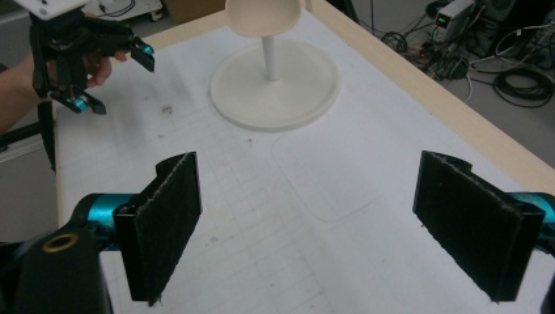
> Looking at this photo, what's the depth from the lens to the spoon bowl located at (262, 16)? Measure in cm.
About 35.6 centimetres.
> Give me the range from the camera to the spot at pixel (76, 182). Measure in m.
About 0.382 metres.
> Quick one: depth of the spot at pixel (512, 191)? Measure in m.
About 0.318 metres.
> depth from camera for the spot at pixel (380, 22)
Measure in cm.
About 173.0 centimetres.
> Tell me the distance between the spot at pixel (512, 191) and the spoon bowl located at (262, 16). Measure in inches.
About 14.1 inches.
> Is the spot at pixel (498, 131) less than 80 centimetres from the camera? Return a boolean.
True
